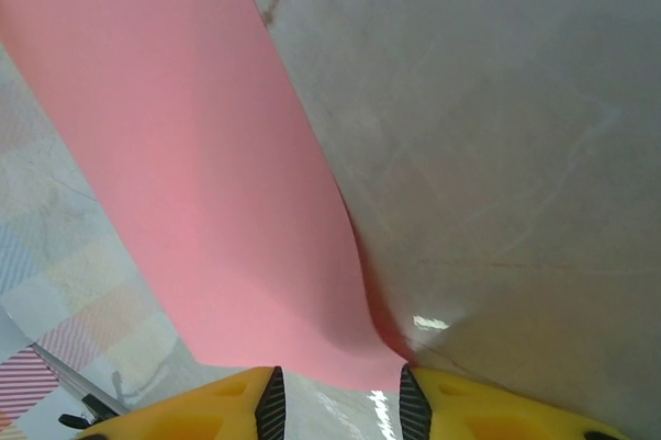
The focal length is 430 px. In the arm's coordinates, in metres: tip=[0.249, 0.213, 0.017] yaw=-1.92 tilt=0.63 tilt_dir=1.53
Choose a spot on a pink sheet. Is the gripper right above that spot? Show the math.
Pink sheet: pixel (148, 59)
Going straight down, the gripper lands at: (364, 358)
Gap right in the image ~ -0.052 m
Gap up in the image ~ 0.059 m
Image right, in the arm's axes = (cos(yaw), sin(yaw)) = (cos(-1.92), sin(-1.92)) = (-0.342, -0.940)
Image up, in the arm's axes = (-sin(yaw), cos(yaw)) = (0.940, -0.342)
Move = gap right * image right + gap up * image up = -0.052 * (-0.342, -0.940) + 0.059 * (0.940, -0.342) = (0.073, 0.029) m
Goal = tip + move = (0.249, 0.213) + (0.073, 0.029) = (0.322, 0.242) m
Length of the move = sqrt(0.073**2 + 0.029**2) = 0.079 m
Lined up (within 0.02 m)? 0.079 >= 0.02, so no
